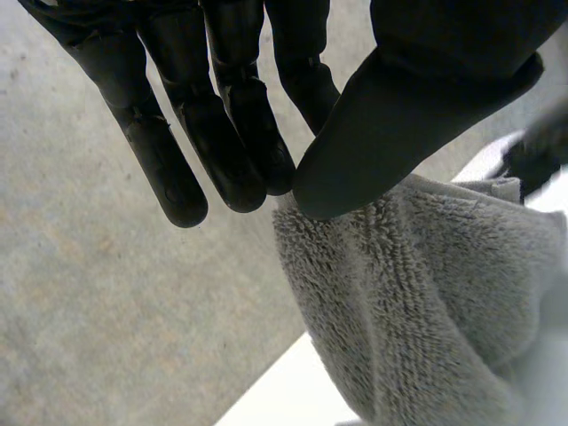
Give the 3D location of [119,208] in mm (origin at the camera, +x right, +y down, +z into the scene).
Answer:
(-328, -16, 688)

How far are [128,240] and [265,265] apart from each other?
28.3cm

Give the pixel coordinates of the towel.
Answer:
(417, 294)

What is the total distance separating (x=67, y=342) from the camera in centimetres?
63.8

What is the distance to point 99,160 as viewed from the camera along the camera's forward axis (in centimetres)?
68.7

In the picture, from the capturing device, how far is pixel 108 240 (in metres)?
0.677

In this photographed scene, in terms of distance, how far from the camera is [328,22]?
2.855 feet

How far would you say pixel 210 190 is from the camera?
74.1 centimetres

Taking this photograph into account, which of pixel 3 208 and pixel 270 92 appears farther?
pixel 270 92

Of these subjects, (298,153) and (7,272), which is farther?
(298,153)

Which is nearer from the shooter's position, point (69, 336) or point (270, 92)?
point (69, 336)

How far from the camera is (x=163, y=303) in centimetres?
69.1

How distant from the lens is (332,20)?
2.864 feet

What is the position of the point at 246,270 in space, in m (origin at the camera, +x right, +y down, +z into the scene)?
(-0.082, 0.116, 0.743)

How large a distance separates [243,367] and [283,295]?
0.555ft

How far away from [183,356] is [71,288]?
248 mm

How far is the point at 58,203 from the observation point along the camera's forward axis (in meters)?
0.659

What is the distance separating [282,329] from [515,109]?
91.3 cm
